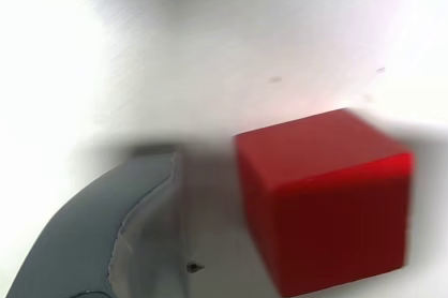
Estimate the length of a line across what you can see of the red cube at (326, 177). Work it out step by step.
True span ≈ 5.4 cm
Edge pixels: (312, 117), (351, 279)
Span in the image = √((351 - 312)² + (279 - 117)²) = 167 px
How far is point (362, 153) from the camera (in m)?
0.11
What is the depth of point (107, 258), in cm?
8.1
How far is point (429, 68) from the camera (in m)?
0.14
